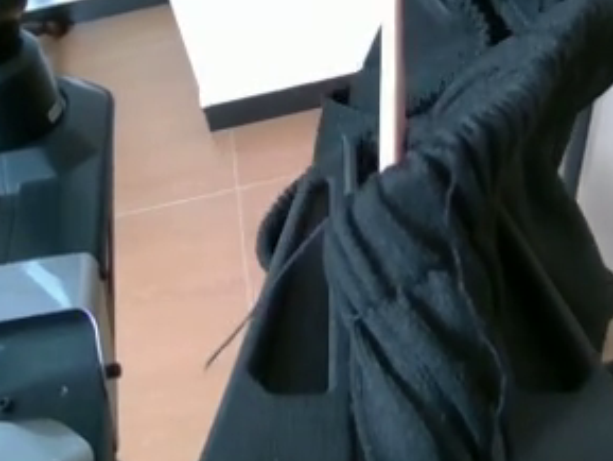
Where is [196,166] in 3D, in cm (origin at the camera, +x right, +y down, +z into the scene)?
(-29.9, -17.4, 185.1)

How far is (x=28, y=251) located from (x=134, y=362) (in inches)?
39.77

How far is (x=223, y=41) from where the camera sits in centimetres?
175.8

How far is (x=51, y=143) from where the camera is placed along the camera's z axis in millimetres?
541

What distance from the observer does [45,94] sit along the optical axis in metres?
0.537

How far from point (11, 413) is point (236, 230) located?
4.085 ft

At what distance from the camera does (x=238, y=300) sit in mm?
1521

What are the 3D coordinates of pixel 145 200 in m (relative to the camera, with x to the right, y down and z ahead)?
(-0.421, -0.079, 1.792)

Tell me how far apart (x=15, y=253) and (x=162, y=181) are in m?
1.369

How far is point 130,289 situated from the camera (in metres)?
1.587

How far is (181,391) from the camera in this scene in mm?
1384

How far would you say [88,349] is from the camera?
0.448 meters

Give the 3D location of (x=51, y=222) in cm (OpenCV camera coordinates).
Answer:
(-18.5, -0.7, 50.1)

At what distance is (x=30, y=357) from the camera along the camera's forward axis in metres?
0.443

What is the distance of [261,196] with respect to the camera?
1.729 metres

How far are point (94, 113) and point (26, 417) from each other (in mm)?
263
